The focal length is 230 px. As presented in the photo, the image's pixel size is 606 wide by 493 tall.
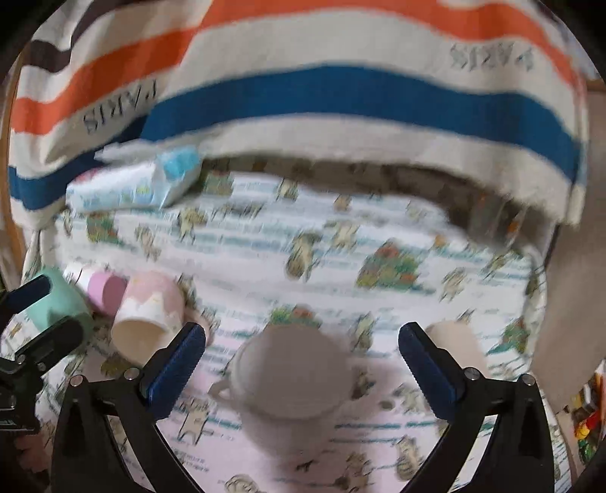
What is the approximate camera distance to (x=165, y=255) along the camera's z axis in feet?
0.840

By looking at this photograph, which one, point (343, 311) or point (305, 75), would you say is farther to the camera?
point (343, 311)

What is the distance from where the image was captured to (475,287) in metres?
0.256

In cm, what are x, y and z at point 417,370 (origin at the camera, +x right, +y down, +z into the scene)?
(5.0, 5.0, 8.4)

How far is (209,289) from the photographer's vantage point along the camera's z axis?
10.89 inches

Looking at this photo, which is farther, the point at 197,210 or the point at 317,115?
the point at 197,210

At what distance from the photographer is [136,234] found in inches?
9.65

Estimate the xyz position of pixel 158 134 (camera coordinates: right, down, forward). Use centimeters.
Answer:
(-21.1, -17.6, 25.7)

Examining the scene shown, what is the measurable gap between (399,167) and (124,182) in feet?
1.337

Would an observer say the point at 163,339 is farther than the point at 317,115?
Yes

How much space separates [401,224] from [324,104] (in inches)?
6.48

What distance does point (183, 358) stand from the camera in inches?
3.25

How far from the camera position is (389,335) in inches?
11.21

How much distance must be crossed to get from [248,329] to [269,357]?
171 mm

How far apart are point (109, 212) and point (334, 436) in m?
0.379

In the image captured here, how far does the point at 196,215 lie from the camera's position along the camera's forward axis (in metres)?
0.235

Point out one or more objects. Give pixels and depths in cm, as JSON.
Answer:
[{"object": "printed cloth", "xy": [379, 235], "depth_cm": 23.5}]

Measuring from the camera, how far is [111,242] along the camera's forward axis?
0.254 meters
